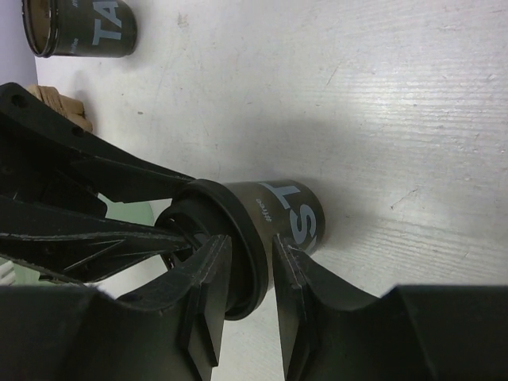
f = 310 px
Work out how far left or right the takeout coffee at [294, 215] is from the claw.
3.0 cm right
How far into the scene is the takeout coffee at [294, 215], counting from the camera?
20.5 cm
